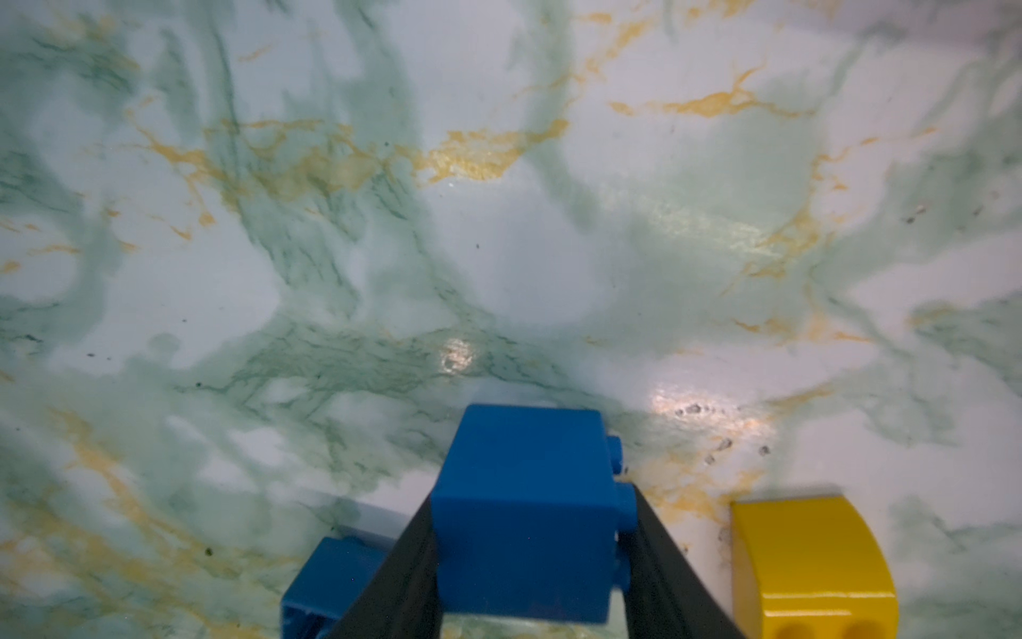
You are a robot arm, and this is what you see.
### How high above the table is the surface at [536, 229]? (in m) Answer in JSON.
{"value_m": 0.000}

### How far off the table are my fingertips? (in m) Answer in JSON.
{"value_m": 0.017}

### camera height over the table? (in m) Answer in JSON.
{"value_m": 0.093}

